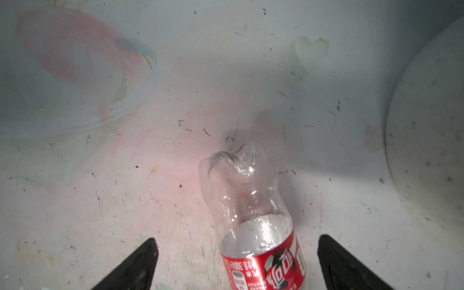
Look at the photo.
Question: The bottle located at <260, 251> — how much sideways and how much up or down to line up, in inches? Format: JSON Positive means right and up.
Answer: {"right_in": 0.7, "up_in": -0.5}

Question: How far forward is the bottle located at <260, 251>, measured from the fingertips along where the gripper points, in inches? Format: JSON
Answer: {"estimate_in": 0.2}

